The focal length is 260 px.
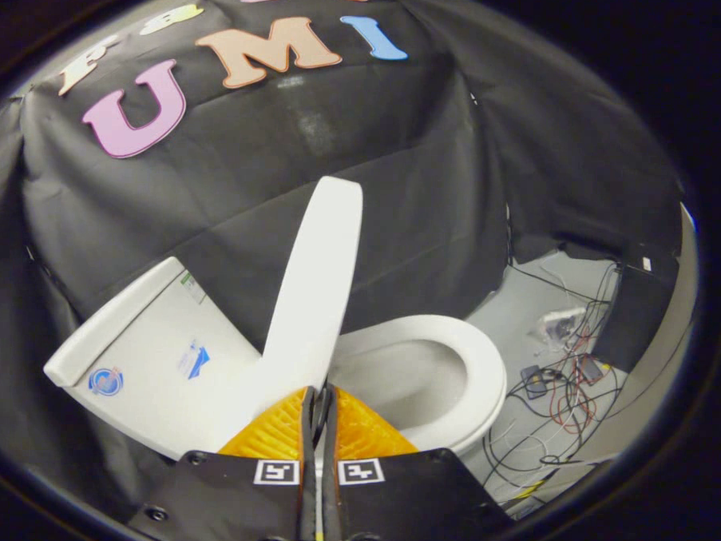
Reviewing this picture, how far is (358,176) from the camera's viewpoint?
26.65 inches

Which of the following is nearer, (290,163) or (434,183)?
(290,163)

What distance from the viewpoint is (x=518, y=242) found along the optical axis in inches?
42.57

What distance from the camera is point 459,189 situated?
0.83 metres

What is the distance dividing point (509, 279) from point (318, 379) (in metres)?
1.08

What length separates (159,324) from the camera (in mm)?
304

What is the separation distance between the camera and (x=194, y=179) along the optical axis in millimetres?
504

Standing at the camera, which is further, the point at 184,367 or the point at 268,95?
the point at 268,95

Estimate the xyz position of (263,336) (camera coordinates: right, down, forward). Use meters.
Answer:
(-0.277, 0.220, 0.699)

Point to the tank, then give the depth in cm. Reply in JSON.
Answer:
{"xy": [148, 365], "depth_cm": 25.0}

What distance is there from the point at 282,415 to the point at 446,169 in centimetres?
90.2

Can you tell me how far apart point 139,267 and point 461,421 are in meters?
0.78

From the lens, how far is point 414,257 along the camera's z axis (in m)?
0.82

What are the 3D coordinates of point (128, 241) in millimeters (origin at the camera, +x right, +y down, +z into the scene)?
(-571, -99, 462)

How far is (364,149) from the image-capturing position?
659 millimetres

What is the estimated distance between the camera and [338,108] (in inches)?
22.85

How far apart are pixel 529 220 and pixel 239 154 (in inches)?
48.39

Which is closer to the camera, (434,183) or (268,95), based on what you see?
(268,95)
